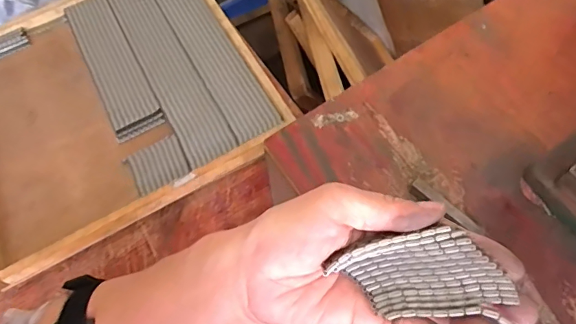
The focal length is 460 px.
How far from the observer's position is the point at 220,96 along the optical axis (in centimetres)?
63.4

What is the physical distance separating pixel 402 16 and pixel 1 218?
80.2 centimetres

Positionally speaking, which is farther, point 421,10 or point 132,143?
point 421,10

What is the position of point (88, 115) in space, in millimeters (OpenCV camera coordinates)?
(-278, -65, 635)

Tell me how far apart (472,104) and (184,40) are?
0.44 metres

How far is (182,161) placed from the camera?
58.6 cm

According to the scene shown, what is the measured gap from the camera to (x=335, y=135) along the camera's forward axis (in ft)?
1.34

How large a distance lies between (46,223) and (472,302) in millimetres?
509

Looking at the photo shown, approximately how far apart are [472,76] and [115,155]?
0.45m

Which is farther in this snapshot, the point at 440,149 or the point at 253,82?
the point at 253,82

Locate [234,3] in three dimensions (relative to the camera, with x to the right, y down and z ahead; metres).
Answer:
(-0.148, -0.434, 1.235)

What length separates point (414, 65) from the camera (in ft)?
1.44

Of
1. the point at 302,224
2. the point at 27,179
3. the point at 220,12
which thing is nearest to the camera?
the point at 302,224

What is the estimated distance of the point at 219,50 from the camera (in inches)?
26.29

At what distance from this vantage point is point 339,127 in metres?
0.41

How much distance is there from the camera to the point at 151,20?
712 mm

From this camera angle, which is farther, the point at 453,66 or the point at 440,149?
the point at 453,66

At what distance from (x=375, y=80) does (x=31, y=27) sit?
1.876ft

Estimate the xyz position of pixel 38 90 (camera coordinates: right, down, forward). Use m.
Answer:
(-0.364, -0.105, 0.664)

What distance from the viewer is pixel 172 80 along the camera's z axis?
654 mm

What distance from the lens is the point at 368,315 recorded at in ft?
0.80

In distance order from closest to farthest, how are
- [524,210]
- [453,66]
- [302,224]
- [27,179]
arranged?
[302,224], [524,210], [453,66], [27,179]
